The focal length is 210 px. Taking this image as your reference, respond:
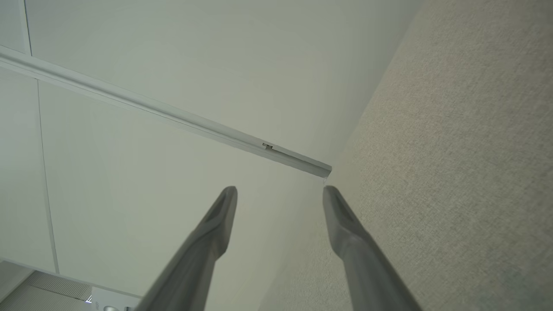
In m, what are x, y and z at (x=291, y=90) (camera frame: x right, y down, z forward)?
(0.046, -0.254, 0.650)

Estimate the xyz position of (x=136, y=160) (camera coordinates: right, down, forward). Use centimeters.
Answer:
(-50.7, -4.5, 76.9)

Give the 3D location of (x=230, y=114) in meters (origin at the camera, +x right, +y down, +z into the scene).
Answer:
(-0.146, -0.189, 0.682)

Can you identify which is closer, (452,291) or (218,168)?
(452,291)

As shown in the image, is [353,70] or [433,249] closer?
[433,249]

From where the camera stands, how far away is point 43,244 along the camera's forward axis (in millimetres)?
949

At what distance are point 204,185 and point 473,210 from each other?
781mm

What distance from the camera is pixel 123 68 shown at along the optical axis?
625mm

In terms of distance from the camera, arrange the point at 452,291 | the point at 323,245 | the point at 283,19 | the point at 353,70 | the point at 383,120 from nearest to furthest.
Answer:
the point at 452,291 < the point at 383,120 < the point at 323,245 < the point at 283,19 < the point at 353,70

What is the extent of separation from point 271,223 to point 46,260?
44.55 inches

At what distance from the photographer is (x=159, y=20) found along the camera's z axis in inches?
22.45

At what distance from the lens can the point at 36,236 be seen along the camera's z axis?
36.53 inches

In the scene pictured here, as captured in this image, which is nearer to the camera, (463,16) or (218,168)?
(463,16)

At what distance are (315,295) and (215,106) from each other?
1.924 feet

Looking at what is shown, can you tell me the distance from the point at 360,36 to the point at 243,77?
0.349 meters

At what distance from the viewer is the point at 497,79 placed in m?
0.168

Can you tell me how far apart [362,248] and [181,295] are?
0.189 feet

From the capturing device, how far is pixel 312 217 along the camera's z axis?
0.450 metres

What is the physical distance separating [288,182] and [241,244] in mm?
369

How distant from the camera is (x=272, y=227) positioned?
90.4 cm

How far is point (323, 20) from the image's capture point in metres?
0.569

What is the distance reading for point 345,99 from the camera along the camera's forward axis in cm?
66.1

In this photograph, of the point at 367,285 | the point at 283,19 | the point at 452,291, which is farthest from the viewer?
the point at 283,19
